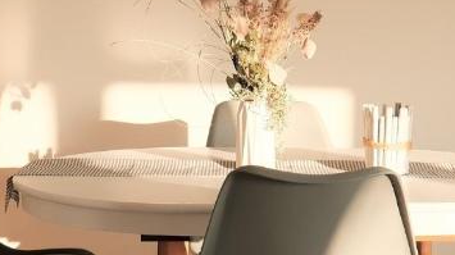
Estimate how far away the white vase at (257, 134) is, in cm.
280.5
